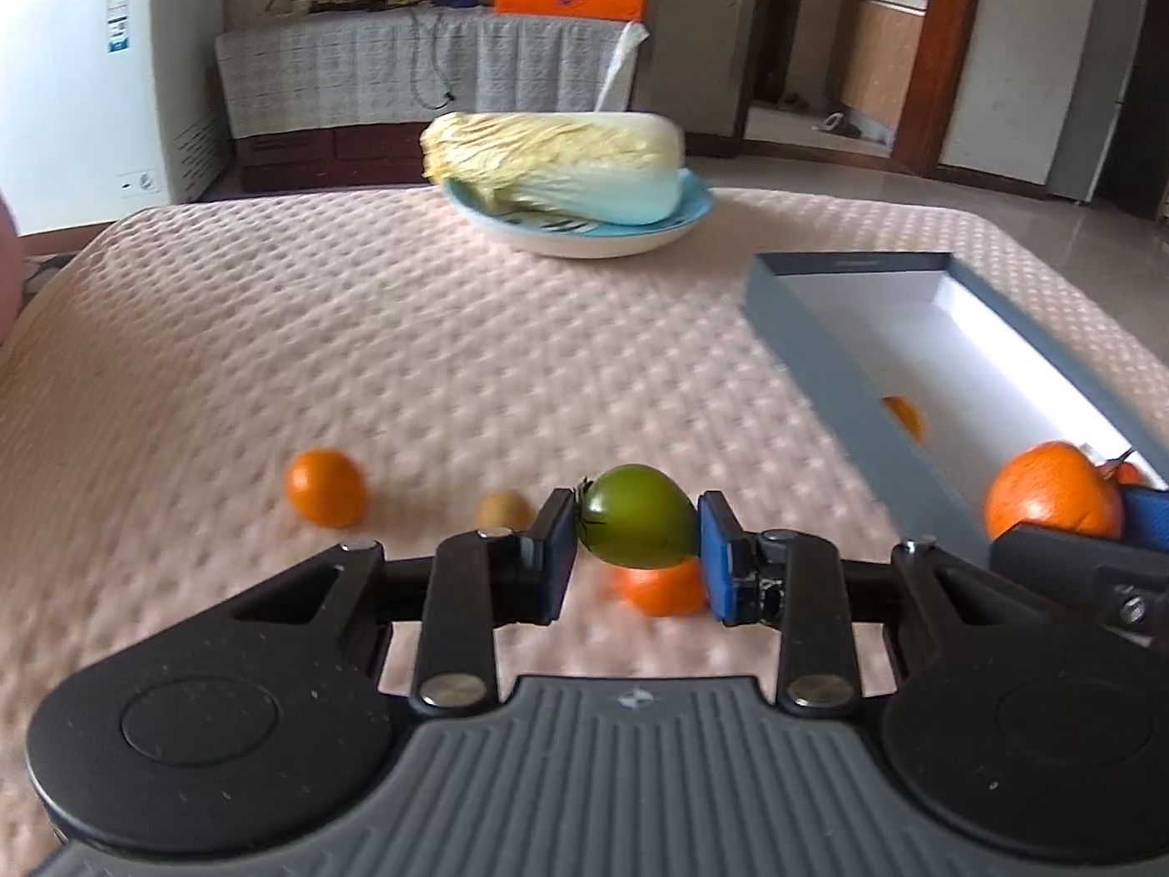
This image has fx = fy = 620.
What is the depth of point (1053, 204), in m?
2.764
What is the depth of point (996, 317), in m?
0.374
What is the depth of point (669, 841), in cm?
4.1
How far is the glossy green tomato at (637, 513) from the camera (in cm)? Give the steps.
Real span ~ 2.5 cm
Edges: (637, 464), (639, 567)
Span in the image = sqrt((639 - 637)**2 + (567 - 464)**2) = 103 px
Distance = focal length * real span / span in the image = 620 * 2.5 / 103 = 15.0 cm
